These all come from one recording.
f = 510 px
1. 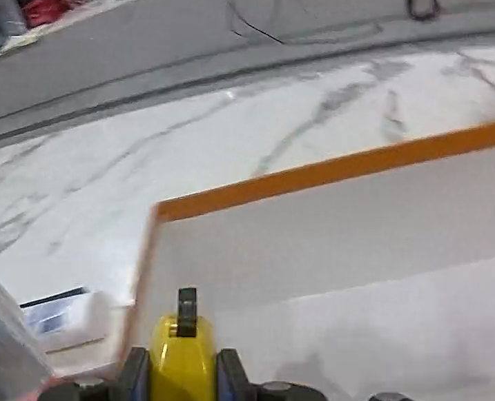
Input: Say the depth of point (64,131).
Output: About 72.8 cm.
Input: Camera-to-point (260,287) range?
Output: The depth is 33.8 cm.
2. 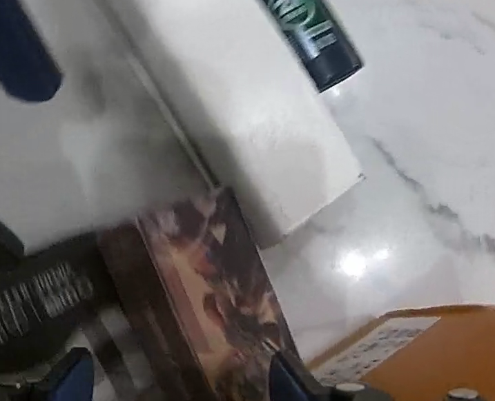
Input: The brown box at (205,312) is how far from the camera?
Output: 16.1 cm or so.
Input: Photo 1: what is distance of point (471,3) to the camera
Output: Around 150.1 cm.
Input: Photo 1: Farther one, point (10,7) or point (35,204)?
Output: Looks like point (10,7).
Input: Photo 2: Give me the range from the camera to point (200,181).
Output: It's about 21.5 cm away.
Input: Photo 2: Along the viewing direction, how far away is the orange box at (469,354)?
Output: Around 15.5 cm.
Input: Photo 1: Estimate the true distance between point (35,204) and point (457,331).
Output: I'd say 49.9 cm.
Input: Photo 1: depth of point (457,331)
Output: I'd say 29.8 cm.
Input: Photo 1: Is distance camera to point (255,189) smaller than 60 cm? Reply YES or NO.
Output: YES
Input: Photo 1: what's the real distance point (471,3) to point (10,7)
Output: roughly 185.9 cm
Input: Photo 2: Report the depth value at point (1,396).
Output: It's roughly 8.6 cm from the lens.
